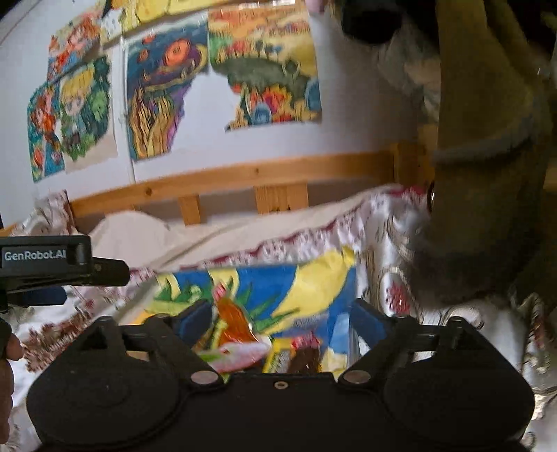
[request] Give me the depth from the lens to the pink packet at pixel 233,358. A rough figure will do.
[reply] Approximately 23 cm.
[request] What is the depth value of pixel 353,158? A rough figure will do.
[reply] 55 cm or so.
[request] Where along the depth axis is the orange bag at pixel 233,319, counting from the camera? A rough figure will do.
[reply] That's 28 cm.
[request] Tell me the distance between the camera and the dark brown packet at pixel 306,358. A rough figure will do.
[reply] 23 cm.
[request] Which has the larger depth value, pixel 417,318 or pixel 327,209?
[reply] Looks like pixel 327,209.
